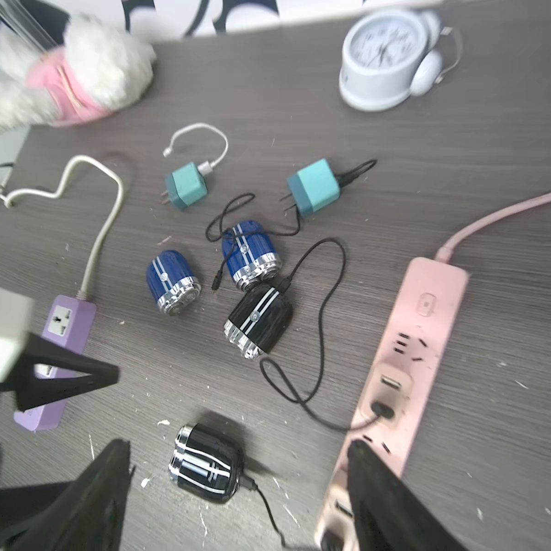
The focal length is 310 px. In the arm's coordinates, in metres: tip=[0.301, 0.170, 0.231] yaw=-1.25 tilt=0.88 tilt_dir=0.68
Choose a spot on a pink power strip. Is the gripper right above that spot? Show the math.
Pink power strip: pixel (399, 383)
Spot straight below the gripper: (341, 416)
Gap right in the image ≈ 0.052 m
Gap up in the image ≈ 0.025 m
Image right, in the arm's axes = (cos(yaw), sin(yaw)) = (cos(-1.25), sin(-1.25)) = (0.315, -0.949)
Image up, in the arm's axes = (-sin(yaw), cos(yaw)) = (0.949, 0.315)
Move = gap right * image right + gap up * image up = 0.052 * (0.315, -0.949) + 0.025 * (0.949, 0.315) = (0.040, -0.041) m
Target = tip + move = (0.301, 0.170) + (0.040, -0.041) = (0.341, 0.129) m
Distance to move = sqrt(0.040^2 + (-0.041)^2) = 0.057 m
Lined up (within 0.02 m)? 0.057 >= 0.02, so no
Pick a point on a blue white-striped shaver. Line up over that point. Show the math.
Blue white-striped shaver: pixel (176, 288)
Spot straight below the gripper: (341, 416)
Gap right in the image ≈ -0.168 m
Gap up in the image ≈ 0.124 m
Image right, in the arm's axes = (cos(yaw), sin(yaw)) = (cos(-1.25), sin(-1.25)) = (0.315, -0.949)
Image up, in the arm's axes = (-sin(yaw), cos(yaw)) = (0.949, 0.315)
Move = gap right * image right + gap up * image up = -0.168 * (0.315, -0.949) + 0.124 * (0.949, 0.315) = (0.065, 0.198) m
Target = tip + move = (0.301, 0.170) + (0.065, 0.198) = (0.366, 0.368) m
Distance to move = sqrt(0.065^2 + 0.198^2) = 0.208 m
Lined up to begin with (within 0.02 m)? 0.208 >= 0.02, so no
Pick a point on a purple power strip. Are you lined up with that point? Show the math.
Purple power strip: pixel (71, 314)
Spot straight below the gripper: (341, 416)
Gap right in the image ≈ -0.331 m
Gap up in the image ≈ 0.109 m
Image right, in the arm's axes = (cos(yaw), sin(yaw)) = (cos(-1.25), sin(-1.25)) = (0.315, -0.949)
Image up, in the arm's axes = (-sin(yaw), cos(yaw)) = (0.949, 0.315)
Move = gap right * image right + gap up * image up = -0.331 * (0.315, -0.949) + 0.109 * (0.949, 0.315) = (-0.001, 0.348) m
Target = tip + move = (0.301, 0.170) + (-0.001, 0.348) = (0.300, 0.518) m
Distance to move = sqrt((-0.001)^2 + 0.348^2) = 0.348 m
Lined up (within 0.02 m)? 0.348 >= 0.02, so no
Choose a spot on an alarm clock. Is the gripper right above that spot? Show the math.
Alarm clock: pixel (393, 62)
Spot straight below the gripper: (341, 416)
Gap right in the image ≈ 0.088 m
Gap up in the image ≈ 0.319 m
Image right, in the arm's axes = (cos(yaw), sin(yaw)) = (cos(-1.25), sin(-1.25)) = (0.315, -0.949)
Image up, in the arm's axes = (-sin(yaw), cos(yaw)) = (0.949, 0.315)
Move = gap right * image right + gap up * image up = 0.088 * (0.315, -0.949) + 0.319 * (0.949, 0.315) = (0.330, 0.017) m
Target = tip + move = (0.301, 0.170) + (0.330, 0.017) = (0.631, 0.187) m
Distance to move = sqrt(0.330^2 + 0.017^2) = 0.330 m
Lined up (within 0.02 m)? 0.330 >= 0.02, so no
